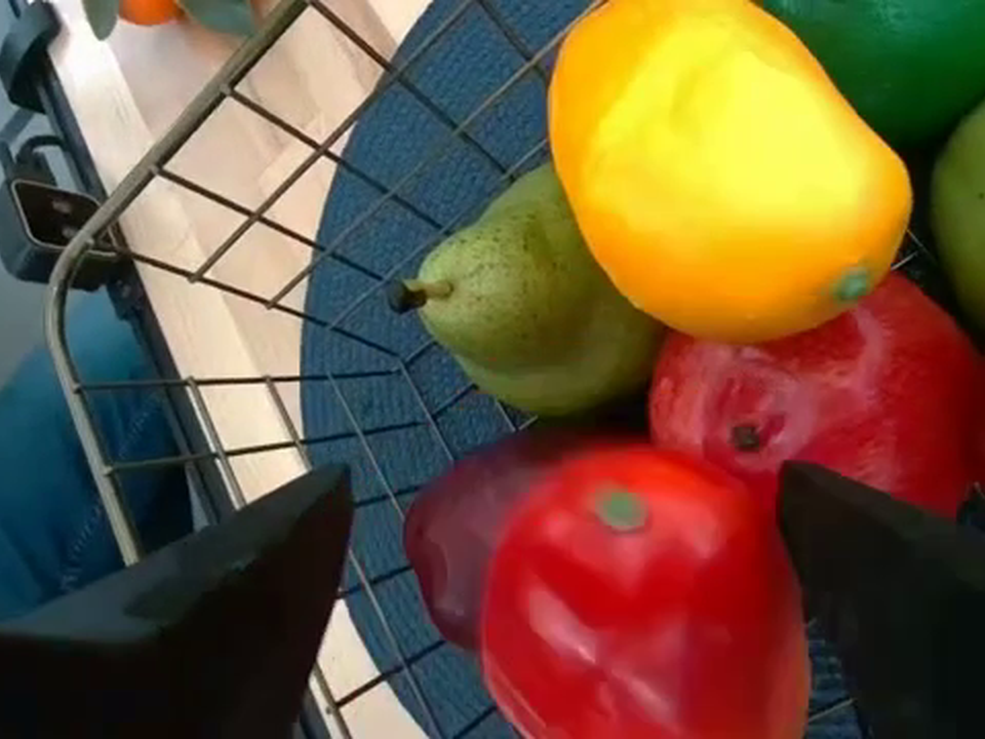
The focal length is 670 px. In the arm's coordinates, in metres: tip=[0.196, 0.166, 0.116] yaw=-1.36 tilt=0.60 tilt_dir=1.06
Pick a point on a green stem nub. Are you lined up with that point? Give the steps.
Green stem nub: pixel (622, 510)
Where the gripper would land if lowered vertically: (602, 472)
Offset right in the picture ≈ 0.005 m
Offset up in the picture ≈ -0.006 m
Picture right, in the arm's axes = (cos(yaw), sin(yaw)) = (cos(-1.36), sin(-1.36)) = (0.209, -0.978)
Picture up, in the arm's axes = (-sin(yaw), cos(yaw)) = (0.978, 0.209)
Move = offset right × picture right + offset up × picture up = 0.005 × (0.209, -0.978) + (-0.006) × (0.978, 0.209) = (-0.005, -0.006) m
Target = tip + move = (0.196, 0.166) + (-0.005, -0.006) = (0.191, 0.160) m
Distance to move = √((-0.005)² + (-0.006)²) = 0.008 m
Lined up (within 0.02 m)? 0.008 < 0.02, so yes
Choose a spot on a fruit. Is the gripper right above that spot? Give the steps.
Fruit: pixel (739, 187)
Where the gripper would land if lowered vertically: (602, 472)
Offset right in the picture ≈ 0.026 m
Offset up in the picture ≈ 0.050 m
Picture right, in the arm's axes = (cos(yaw), sin(yaw)) = (cos(-1.36), sin(-1.36)) = (0.209, -0.978)
Picture up, in the arm's axes = (-sin(yaw), cos(yaw)) = (0.978, 0.209)
Move = offset right × picture right + offset up × picture up = 0.026 × (0.209, -0.978) + 0.050 × (0.978, 0.209) = (0.054, -0.015) m
Target = tip + move = (0.196, 0.166) + (0.054, -0.015) = (0.250, 0.151) m
Distance to move = √(0.054² + (-0.015)²) = 0.056 m
Lined up (within 0.02 m)? 0.056 ≥ 0.02, so no
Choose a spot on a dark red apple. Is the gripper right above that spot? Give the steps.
Dark red apple: pixel (846, 397)
Where the gripper would land if lowered vertically: (602, 472)
Offset right in the picture ≈ 0.042 m
Offset up in the picture ≈ 0.015 m
Picture right, in the arm's axes = (cos(yaw), sin(yaw)) = (cos(-1.36), sin(-1.36)) = (0.209, -0.978)
Picture up, in the arm's axes = (-sin(yaw), cos(yaw)) = (0.978, 0.209)
Move = offset right × picture right + offset up × picture up = 0.042 × (0.209, -0.978) + 0.015 × (0.978, 0.209) = (0.023, -0.038) m
Target = tip + move = (0.196, 0.166) + (0.023, -0.038) = (0.219, 0.128) m
Distance to move = √(0.023² + (-0.038)²) = 0.044 m
Lined up (within 0.02 m)? 0.044 ≥ 0.02, so no
